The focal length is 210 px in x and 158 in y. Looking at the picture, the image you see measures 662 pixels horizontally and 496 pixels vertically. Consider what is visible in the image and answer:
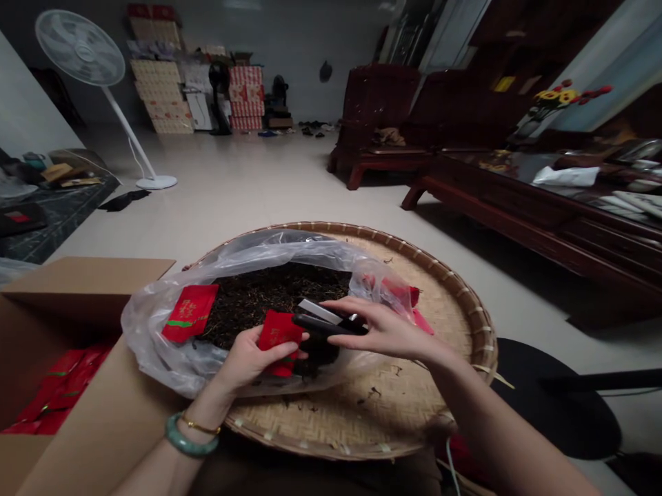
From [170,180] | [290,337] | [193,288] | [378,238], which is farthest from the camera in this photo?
[170,180]

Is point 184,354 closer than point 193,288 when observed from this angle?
Yes

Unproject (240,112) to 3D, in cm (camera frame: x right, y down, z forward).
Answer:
(-157.3, -313.6, 349.7)

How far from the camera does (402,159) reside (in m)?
2.043

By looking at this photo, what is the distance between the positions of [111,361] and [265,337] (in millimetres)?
327

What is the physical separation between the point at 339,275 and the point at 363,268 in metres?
0.056

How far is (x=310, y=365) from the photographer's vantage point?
1.171 feet

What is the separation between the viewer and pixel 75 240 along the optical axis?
1060mm

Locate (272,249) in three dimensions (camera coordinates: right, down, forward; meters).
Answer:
(-0.117, 0.003, 0.413)

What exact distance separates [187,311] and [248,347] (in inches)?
6.86

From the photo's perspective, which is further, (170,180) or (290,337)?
(170,180)

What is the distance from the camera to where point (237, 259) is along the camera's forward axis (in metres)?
0.378

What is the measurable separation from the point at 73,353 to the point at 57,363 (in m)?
0.044

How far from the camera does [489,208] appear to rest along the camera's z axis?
1416 mm

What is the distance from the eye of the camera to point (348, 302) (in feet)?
0.984

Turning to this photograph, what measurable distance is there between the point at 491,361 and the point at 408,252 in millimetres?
362

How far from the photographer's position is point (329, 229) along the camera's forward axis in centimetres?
75.3

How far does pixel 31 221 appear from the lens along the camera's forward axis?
0.855 m

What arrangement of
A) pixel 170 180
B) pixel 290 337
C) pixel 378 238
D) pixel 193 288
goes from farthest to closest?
1. pixel 170 180
2. pixel 378 238
3. pixel 193 288
4. pixel 290 337

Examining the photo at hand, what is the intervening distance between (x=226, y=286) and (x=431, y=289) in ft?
1.720

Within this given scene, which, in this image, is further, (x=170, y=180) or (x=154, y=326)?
(x=170, y=180)

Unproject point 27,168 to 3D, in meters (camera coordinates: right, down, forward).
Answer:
(-2.093, -0.739, 1.087)

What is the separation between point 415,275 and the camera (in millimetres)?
673
